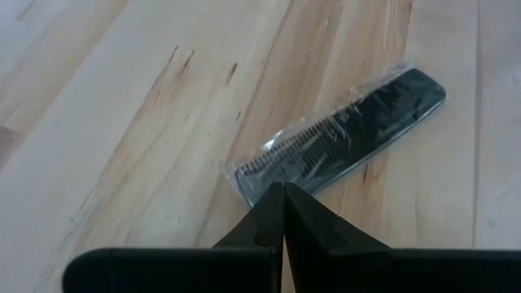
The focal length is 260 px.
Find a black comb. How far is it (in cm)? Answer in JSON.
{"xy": [315, 155], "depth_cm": 13.0}
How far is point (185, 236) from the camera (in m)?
0.115
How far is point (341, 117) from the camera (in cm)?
13.9
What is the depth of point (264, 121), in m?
0.139
